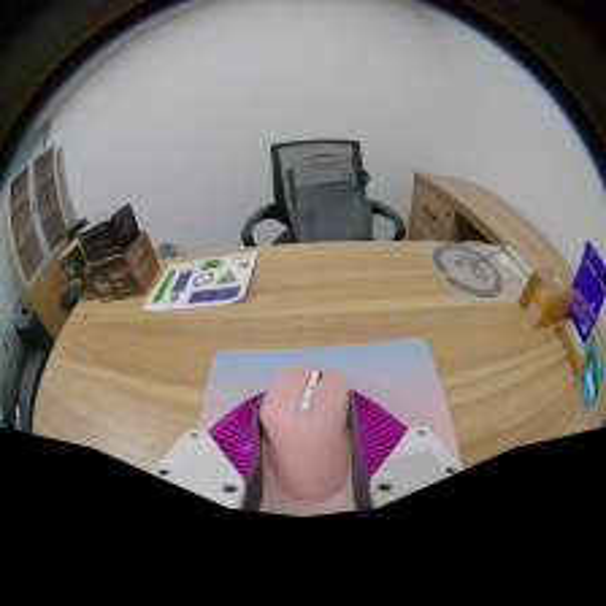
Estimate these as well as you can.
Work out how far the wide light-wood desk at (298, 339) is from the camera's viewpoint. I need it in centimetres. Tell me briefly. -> About 28.9 centimetres from the camera.
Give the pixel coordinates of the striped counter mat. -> I don't see a striped counter mat.
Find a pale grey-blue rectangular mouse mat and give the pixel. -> (258, 377)
